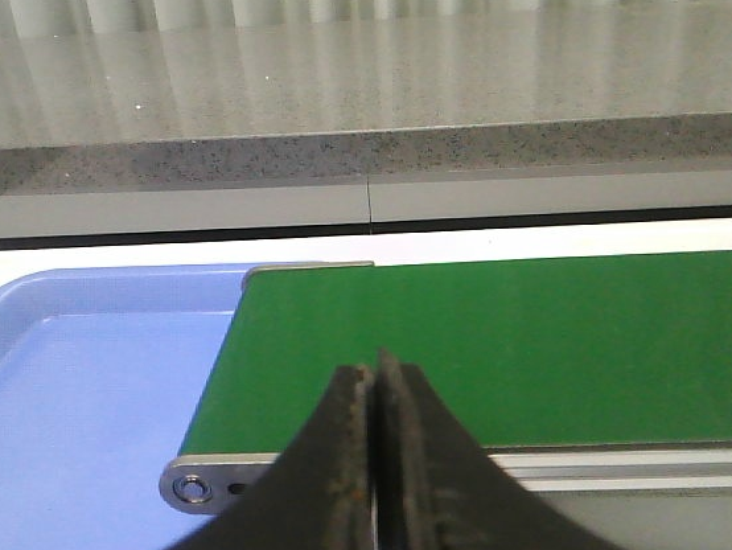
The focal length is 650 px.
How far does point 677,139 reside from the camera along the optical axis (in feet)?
1.74

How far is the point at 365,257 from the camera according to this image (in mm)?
541

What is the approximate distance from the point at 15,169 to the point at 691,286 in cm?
53.2

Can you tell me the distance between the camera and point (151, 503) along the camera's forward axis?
12.98 inches

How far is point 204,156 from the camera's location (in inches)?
21.74

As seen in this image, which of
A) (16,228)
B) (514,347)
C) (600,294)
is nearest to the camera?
(514,347)

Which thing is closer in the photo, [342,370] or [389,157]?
[342,370]

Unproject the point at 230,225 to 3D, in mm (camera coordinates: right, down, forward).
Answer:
(-124, -46, 595)

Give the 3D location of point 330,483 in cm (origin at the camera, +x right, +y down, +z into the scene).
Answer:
(-0.4, 2.5, 7.8)

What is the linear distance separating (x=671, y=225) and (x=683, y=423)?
325mm

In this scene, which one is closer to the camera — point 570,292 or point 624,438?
point 624,438

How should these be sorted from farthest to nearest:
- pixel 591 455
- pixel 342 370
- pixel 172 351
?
1. pixel 172 351
2. pixel 591 455
3. pixel 342 370

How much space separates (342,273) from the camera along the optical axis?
384 mm

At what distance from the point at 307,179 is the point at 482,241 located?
0.16m

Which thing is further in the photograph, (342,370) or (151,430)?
(151,430)

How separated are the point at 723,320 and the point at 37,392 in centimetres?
39.4

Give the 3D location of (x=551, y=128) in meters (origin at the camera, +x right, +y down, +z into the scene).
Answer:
(0.151, -0.119, 0.526)

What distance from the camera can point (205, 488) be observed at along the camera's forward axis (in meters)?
0.26

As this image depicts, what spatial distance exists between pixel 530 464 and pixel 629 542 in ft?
0.22

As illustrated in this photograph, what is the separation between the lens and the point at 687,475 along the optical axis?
9.91 inches

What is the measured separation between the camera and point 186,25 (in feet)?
3.42

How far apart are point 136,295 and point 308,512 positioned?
1.446 ft

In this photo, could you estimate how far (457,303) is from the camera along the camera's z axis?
34.7cm
